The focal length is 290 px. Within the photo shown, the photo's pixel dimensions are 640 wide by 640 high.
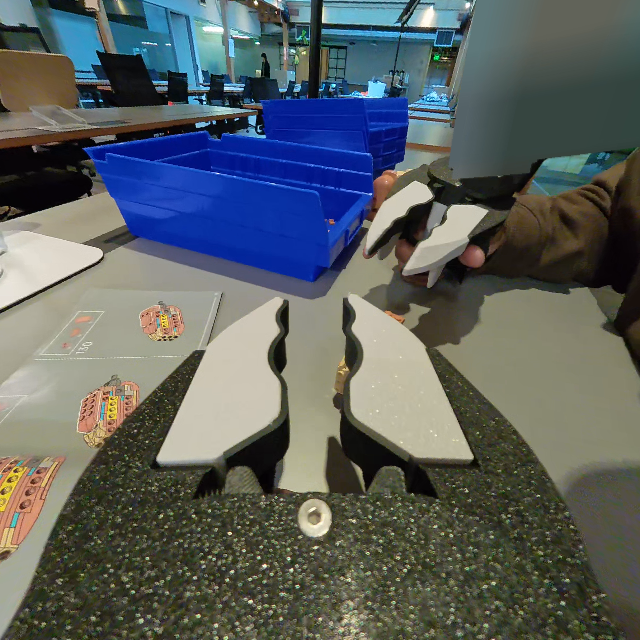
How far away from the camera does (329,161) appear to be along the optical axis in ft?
1.400

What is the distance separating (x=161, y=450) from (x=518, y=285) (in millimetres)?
408

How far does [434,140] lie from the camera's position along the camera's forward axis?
5.613 feet

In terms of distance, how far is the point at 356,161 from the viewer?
16.25 inches

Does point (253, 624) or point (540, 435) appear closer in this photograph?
point (253, 624)

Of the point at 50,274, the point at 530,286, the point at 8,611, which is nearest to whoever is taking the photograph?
the point at 8,611

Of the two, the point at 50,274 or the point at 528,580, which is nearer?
the point at 528,580

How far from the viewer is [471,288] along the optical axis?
34.2 cm

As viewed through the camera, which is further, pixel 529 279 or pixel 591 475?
pixel 529 279

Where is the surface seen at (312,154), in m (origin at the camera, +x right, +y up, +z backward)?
(-0.012, 0.247, -0.431)

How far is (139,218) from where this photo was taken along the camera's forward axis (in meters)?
0.360

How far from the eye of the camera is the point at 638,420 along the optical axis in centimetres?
21.5

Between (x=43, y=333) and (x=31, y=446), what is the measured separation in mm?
120

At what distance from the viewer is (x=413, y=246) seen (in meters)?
0.290

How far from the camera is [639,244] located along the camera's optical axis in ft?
0.971

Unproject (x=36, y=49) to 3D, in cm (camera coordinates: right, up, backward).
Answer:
(-169.7, 162.1, -171.0)

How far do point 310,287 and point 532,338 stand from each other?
0.224m

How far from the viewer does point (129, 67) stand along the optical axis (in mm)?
2321

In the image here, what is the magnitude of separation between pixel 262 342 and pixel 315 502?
0.055 metres

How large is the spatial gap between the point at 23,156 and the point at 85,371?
75.73 inches

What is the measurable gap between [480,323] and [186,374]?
290 mm

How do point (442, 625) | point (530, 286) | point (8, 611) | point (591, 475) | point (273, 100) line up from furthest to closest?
point (273, 100) → point (530, 286) → point (591, 475) → point (8, 611) → point (442, 625)

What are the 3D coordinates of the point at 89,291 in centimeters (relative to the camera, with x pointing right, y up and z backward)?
(-22.9, 2.9, -28.3)
